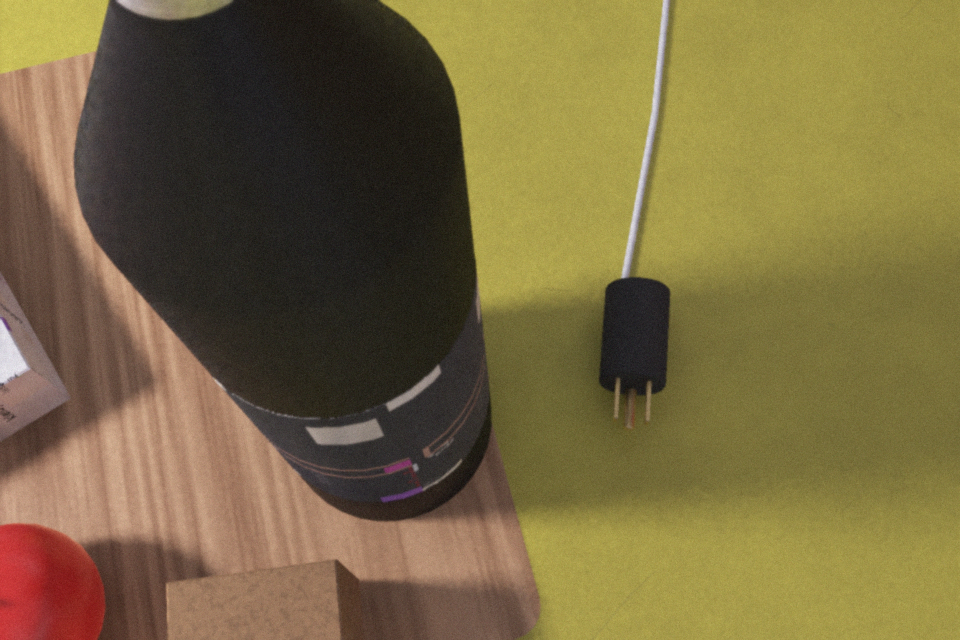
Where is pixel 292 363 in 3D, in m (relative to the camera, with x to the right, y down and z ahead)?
(-0.045, 0.010, 0.254)

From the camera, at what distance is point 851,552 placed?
43.0 cm

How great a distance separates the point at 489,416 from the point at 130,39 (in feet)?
0.885

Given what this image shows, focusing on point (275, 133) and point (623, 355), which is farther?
point (623, 355)

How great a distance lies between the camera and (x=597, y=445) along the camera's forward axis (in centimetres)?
45.0

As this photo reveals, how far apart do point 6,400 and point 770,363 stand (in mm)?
320

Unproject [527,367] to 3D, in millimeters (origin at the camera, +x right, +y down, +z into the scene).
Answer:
(21, 21, 464)

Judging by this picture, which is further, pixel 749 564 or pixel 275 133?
pixel 749 564

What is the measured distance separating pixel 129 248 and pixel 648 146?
0.320m

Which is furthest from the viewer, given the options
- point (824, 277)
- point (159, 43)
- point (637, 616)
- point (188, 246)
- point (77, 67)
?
point (77, 67)

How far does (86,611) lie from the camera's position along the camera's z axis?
0.396 meters

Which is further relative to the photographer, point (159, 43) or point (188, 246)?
point (188, 246)

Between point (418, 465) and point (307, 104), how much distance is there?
7.66 inches

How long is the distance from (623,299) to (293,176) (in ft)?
0.841

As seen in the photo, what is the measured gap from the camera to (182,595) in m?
0.379

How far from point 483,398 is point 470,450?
1.14 inches

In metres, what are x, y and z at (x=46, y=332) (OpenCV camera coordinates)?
(-0.195, 0.006, 0.479)

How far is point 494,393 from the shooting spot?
0.461m

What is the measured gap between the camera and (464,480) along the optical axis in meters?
0.438

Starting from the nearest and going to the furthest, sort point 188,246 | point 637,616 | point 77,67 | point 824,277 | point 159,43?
point 159,43 < point 188,246 < point 637,616 < point 824,277 < point 77,67

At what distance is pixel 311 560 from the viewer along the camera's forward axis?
438 millimetres

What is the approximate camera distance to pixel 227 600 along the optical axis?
37.7 cm

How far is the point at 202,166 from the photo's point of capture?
0.201 metres
